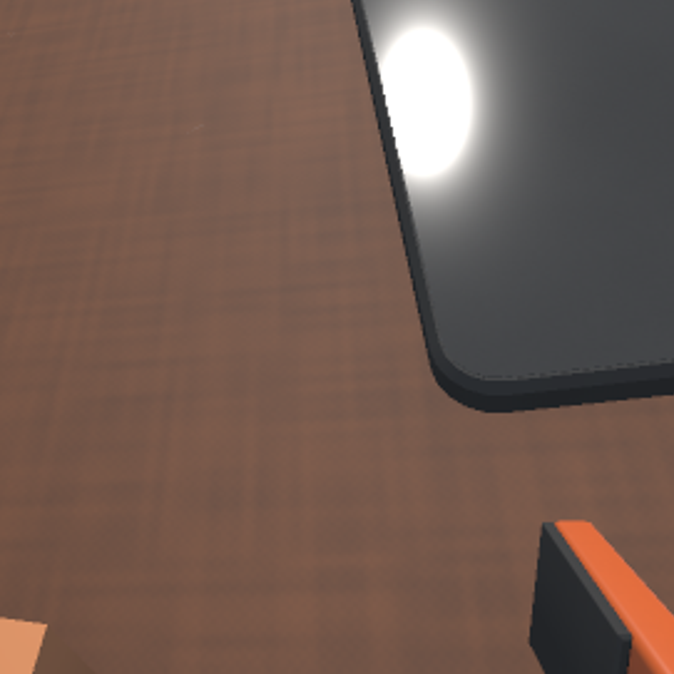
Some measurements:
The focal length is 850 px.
> Quick sanity check: the phone located at [595, 172] more than 0.1m out from the camera?
yes
> Looking at this photo, what's the depth of the surface at [277, 227]? Round it.
0.16m
> Pick the farther one: the surface at [481, 349] or the surface at [364, 48].
the surface at [364, 48]
> Depth estimate for the surface at [615, 433], please. Round it.
0.13m
